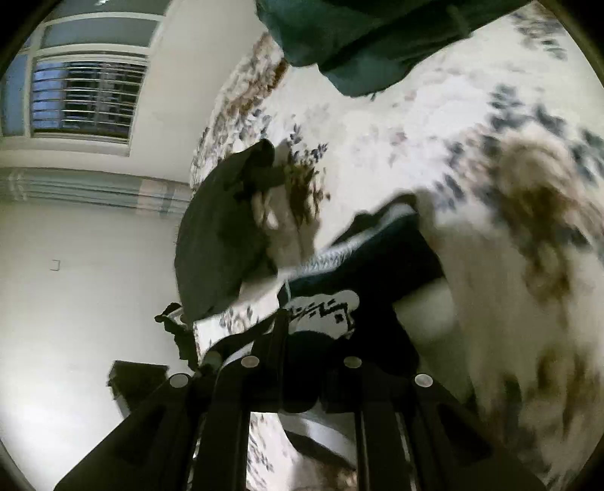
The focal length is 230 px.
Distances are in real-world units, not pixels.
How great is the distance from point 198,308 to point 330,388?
421mm

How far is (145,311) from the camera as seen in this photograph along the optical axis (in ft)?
5.374

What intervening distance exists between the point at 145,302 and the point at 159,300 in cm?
13.2

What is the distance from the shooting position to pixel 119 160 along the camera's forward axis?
148.1 cm

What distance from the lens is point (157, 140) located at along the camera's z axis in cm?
143.8

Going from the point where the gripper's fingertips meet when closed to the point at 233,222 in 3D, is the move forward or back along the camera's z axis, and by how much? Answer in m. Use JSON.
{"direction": "forward", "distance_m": 0.220}

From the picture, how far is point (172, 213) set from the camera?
1977 mm

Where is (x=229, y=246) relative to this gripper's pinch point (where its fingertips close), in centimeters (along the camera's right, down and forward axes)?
(-10.1, -5.5, 21.8)

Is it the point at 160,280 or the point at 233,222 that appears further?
the point at 160,280

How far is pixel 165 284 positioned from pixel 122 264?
1.480 ft

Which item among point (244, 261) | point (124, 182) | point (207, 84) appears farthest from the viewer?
point (124, 182)

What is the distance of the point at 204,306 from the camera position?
41.5 centimetres

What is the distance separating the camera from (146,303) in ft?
5.484

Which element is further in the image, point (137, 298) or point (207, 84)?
point (137, 298)

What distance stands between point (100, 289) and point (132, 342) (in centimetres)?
51.2

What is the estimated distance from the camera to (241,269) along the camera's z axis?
339 millimetres

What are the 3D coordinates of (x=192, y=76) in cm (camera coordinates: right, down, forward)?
(-64.9, -113.0, 105.2)

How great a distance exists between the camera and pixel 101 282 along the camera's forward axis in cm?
148.9

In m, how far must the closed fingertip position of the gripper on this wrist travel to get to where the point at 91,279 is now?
2.157

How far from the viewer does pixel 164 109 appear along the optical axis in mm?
1217

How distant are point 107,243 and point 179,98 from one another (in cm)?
139.5

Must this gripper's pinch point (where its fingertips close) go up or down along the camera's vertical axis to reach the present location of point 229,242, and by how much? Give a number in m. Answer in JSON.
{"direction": "up", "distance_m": 0.061}

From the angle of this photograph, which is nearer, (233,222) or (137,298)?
(233,222)

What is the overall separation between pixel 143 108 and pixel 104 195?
2.948ft

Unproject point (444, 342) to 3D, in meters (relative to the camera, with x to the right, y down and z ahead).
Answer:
(0.127, 0.072, 0.171)

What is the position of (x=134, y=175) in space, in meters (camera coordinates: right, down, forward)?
(-1.445, -0.742, 1.684)

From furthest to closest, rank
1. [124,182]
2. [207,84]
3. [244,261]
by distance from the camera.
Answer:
[124,182] > [207,84] > [244,261]
